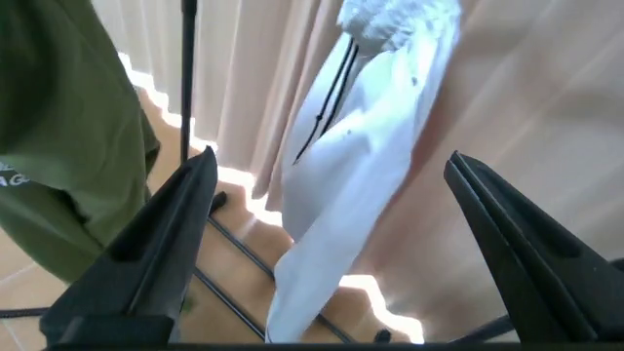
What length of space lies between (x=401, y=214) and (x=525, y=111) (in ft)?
1.202

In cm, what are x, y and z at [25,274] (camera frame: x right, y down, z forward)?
(-77.7, 26.9, 85.8)

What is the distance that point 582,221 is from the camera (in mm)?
568

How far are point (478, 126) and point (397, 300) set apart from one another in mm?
655

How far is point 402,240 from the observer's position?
2.789ft

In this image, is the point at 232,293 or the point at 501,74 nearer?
the point at 501,74

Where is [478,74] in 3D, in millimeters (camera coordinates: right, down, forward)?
(273, -166, 520)

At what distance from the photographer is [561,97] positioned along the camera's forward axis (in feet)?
1.566

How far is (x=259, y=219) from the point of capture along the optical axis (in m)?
1.122

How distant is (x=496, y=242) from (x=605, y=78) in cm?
49.6

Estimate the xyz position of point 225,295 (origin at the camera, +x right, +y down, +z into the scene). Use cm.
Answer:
(-24.8, 34.9, 92.2)

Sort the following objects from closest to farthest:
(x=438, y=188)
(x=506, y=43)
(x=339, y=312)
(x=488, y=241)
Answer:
(x=488, y=241), (x=506, y=43), (x=438, y=188), (x=339, y=312)

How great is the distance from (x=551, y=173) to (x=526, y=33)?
24.3 centimetres

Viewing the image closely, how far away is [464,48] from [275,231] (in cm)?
81.3

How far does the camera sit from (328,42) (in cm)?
63.9

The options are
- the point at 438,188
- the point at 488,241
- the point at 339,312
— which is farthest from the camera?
the point at 339,312

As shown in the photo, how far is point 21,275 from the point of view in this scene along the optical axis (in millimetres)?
857

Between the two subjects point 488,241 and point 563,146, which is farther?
point 563,146

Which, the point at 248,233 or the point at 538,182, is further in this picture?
the point at 248,233

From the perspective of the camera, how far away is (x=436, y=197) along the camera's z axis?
2.332 feet

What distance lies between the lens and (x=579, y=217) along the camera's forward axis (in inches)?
22.31

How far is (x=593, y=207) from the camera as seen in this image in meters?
0.544

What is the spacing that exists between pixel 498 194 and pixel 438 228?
698 mm
